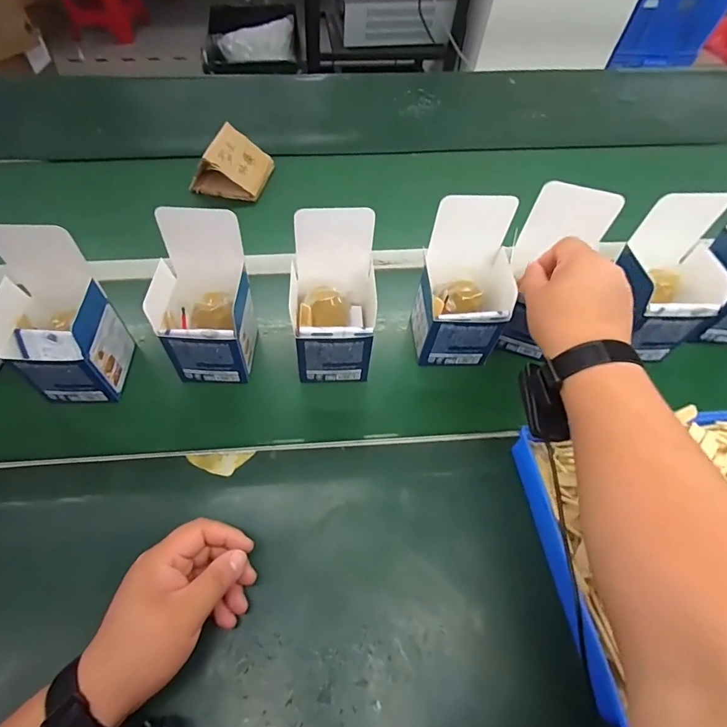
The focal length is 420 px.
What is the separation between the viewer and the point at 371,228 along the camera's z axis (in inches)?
16.46

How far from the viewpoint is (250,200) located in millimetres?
673

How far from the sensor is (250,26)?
2164 millimetres

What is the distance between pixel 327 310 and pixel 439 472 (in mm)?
205

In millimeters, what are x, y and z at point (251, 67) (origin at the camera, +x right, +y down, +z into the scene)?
(-547, -1446, 1921)

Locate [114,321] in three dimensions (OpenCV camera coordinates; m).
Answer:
(-0.282, -0.049, 0.456)

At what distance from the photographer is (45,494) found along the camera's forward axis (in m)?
0.399

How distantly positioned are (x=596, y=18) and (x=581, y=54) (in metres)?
0.139

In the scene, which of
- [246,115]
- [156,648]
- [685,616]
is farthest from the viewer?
[246,115]

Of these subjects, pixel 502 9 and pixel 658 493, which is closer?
pixel 658 493

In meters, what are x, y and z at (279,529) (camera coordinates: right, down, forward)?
(-0.083, 0.158, 0.417)

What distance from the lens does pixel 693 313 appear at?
0.481 m

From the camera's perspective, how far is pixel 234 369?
0.470 m

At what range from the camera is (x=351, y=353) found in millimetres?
457

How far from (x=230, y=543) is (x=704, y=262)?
22.51 inches

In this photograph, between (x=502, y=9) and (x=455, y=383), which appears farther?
(x=502, y=9)

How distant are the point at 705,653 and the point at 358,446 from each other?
29.0cm

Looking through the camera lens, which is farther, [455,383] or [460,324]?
[455,383]

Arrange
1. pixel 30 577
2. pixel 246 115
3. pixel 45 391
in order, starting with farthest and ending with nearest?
1. pixel 246 115
2. pixel 45 391
3. pixel 30 577

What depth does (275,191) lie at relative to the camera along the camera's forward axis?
27.15 inches

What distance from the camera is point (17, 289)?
401 mm

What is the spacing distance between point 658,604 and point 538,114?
2.916ft

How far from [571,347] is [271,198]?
52.8 cm
